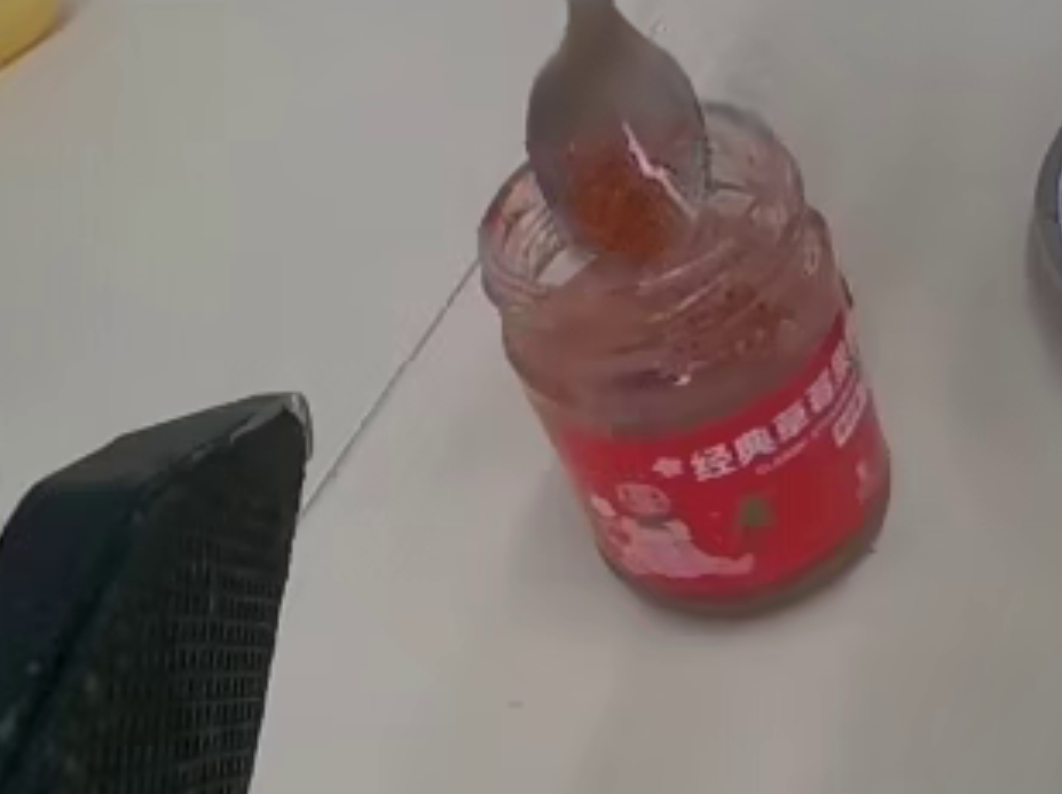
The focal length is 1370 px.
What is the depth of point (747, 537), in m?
0.231
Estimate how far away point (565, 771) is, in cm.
24.1
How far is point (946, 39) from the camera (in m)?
0.382
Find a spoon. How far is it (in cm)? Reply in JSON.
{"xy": [613, 115], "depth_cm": 19.8}
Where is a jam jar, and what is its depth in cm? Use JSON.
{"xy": [699, 390], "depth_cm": 21.1}
